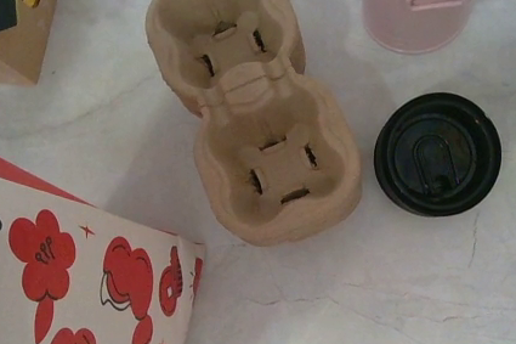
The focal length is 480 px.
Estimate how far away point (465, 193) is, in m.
0.353
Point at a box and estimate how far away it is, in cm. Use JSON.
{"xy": [13, 60], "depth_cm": 44.0}
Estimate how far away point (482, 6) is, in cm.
41.1
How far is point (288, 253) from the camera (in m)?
0.397
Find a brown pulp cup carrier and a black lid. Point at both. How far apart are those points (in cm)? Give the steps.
Brown pulp cup carrier: at (276, 151), depth ≈ 36.6 cm
Black lid: at (437, 150), depth ≈ 36.4 cm
Gap in the image plane ≈ 12.3 cm
Depth gap = 36.6 - 36.4 = 0.2 cm
Straight-line distance = √(gap in the image plane² + depth gap²) = √(12.3² + 0.2²) = 12.3 cm
